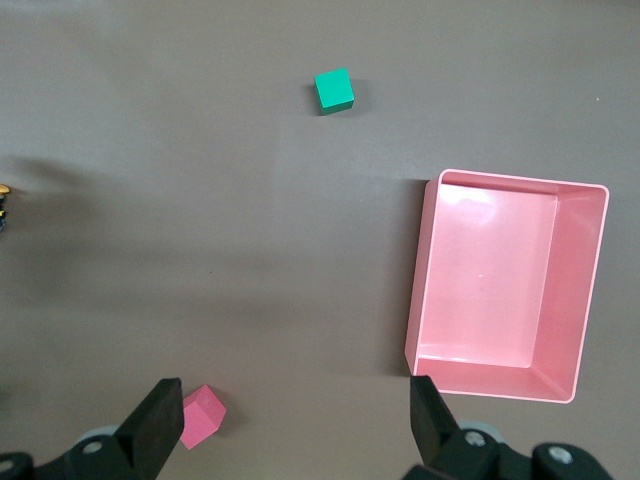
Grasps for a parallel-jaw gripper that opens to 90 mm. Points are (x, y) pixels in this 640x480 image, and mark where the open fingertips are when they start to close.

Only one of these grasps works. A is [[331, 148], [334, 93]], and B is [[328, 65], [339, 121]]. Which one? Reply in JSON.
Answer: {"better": "B", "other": "finger_hits_object"}

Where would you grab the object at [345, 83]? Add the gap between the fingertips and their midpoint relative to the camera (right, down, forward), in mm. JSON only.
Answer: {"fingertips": [[312, 99], [355, 88]], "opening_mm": 69, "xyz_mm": [18, -226, 592]}

